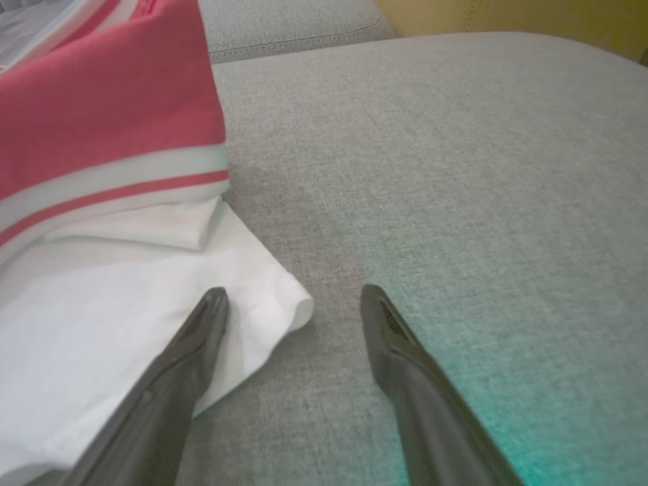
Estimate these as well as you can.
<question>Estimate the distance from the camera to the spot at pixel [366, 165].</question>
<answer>Depth: 14.7 cm.</answer>
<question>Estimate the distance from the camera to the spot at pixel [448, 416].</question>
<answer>Depth: 6.2 cm.</answer>
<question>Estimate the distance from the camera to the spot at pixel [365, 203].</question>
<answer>Depth: 13.1 cm.</answer>
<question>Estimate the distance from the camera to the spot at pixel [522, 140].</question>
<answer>Depth: 16.3 cm.</answer>
